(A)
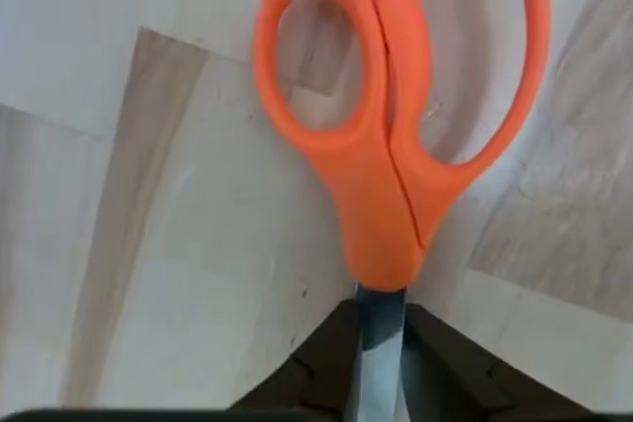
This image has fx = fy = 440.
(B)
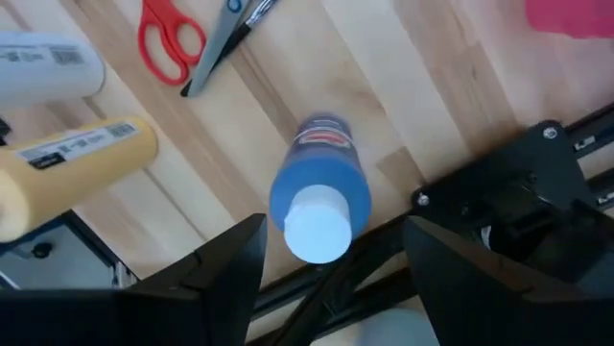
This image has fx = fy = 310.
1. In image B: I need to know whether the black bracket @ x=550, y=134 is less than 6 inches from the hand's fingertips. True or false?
False
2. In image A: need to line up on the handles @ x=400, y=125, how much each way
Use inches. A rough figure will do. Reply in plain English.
Move 0 inches to the right and 2 inches up to align with the handles @ x=400, y=125.
